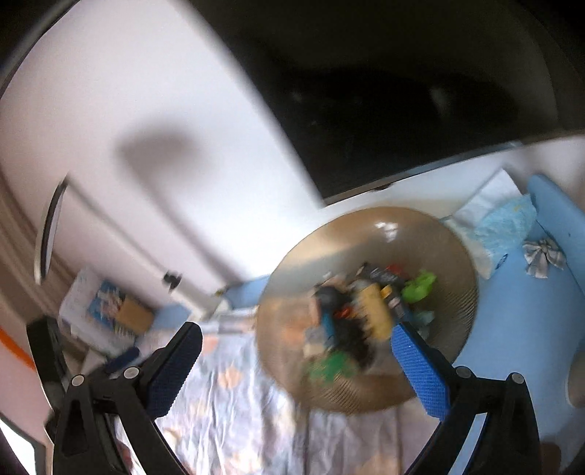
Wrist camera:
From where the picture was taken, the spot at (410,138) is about 168 mm away.
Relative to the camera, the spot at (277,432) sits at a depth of 239 mm.
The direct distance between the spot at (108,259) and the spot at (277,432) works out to 667 mm.
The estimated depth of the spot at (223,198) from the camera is 367 mm.
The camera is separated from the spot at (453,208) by 325 mm.
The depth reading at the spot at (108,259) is 521 mm.
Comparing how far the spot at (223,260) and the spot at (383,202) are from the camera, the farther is the spot at (223,260).
